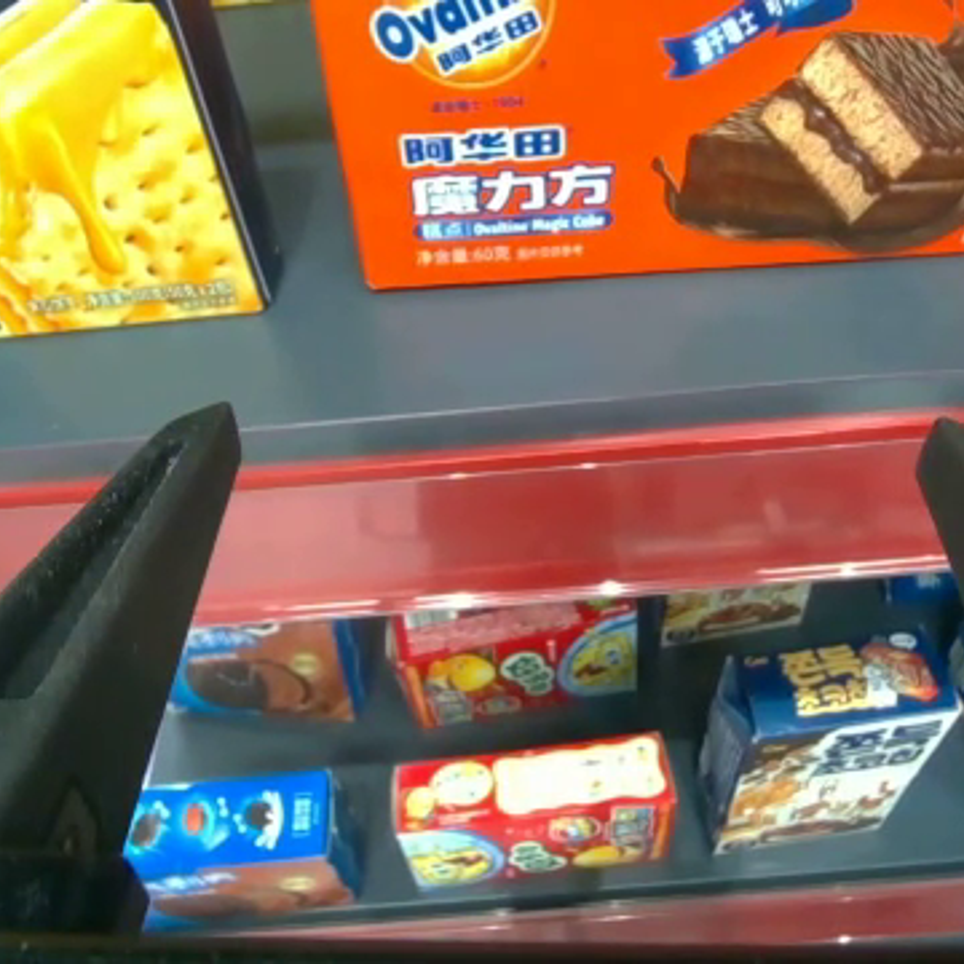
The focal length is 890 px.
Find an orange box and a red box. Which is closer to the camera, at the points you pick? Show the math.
Orange box: pixel (582, 135), depth ≈ 19.9 cm
Red box: pixel (552, 807), depth ≈ 43.8 cm
Compare the depths: 19.9 < 43.8
Closer to the camera: orange box
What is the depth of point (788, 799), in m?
0.448
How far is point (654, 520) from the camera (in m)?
0.198
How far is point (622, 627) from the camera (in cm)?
50.8
